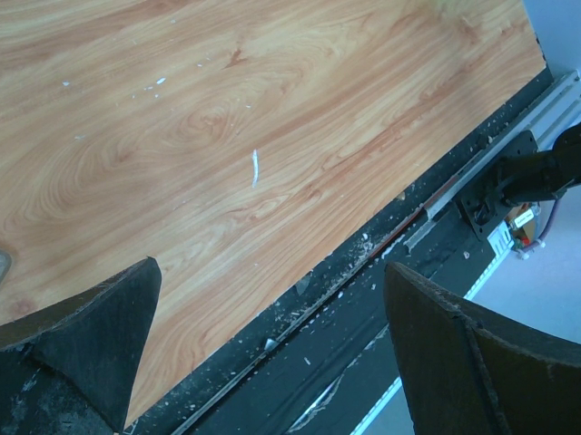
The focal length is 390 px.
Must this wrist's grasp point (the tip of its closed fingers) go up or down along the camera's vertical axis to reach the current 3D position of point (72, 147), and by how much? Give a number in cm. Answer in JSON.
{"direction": "up", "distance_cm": 7.0}

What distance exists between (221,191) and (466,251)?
321 millimetres

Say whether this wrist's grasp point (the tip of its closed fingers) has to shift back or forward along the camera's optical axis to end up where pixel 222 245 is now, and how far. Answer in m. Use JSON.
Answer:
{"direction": "forward", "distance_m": 0.183}

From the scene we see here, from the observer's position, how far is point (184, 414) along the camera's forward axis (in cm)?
32.0

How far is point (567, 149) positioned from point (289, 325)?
0.360 metres

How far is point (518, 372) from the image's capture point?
69 mm

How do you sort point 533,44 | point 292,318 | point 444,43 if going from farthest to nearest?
point 533,44 > point 444,43 > point 292,318

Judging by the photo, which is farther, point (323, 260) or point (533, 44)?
point (533, 44)

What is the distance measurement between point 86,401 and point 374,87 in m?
0.420

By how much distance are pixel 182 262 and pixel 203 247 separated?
0.021 m

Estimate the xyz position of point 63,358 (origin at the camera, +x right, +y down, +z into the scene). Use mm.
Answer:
(-47, 29, 78)

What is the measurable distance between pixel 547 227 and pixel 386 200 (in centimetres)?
30.0

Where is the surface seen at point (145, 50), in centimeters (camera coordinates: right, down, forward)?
(-11.6, -13.4, 30.9)

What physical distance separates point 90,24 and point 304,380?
1.139 feet

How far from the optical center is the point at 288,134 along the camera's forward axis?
0.375 meters

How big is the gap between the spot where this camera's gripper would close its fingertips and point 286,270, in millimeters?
217

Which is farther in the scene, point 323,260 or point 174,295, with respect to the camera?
point 323,260

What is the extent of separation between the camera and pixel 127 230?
293 mm

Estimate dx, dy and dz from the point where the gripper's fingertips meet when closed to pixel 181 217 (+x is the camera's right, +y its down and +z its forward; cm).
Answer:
(-8.1, -1.9, 16.6)

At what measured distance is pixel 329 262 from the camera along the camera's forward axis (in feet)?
1.324

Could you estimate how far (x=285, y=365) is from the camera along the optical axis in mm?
354

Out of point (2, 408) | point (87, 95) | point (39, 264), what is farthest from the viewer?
point (87, 95)

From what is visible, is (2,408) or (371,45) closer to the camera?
(2,408)

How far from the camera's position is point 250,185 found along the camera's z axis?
1.147 ft

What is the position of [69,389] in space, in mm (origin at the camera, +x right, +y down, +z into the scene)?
(-47, 37, 81)

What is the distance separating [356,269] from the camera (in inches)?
16.41

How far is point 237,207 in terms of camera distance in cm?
34.2
